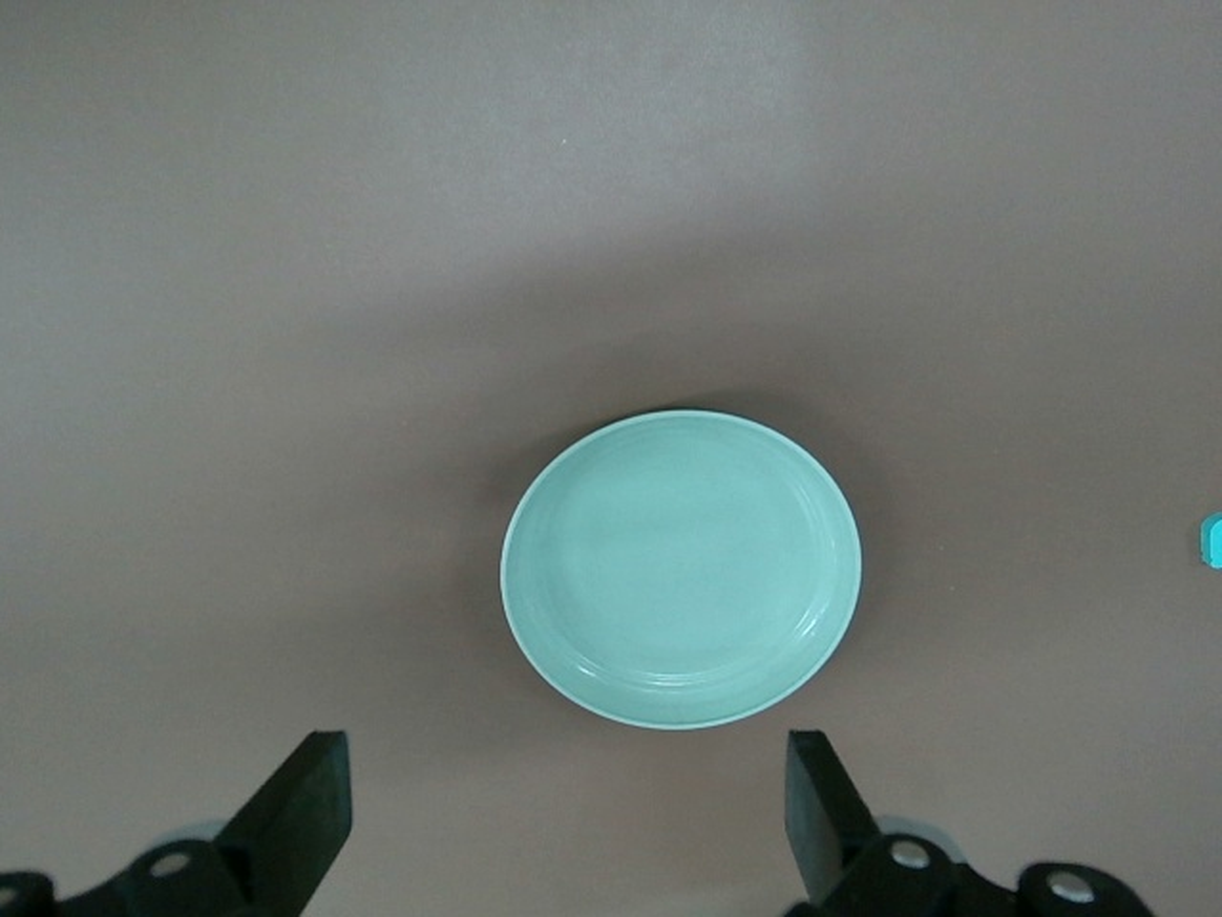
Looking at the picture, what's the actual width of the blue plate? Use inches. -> 8
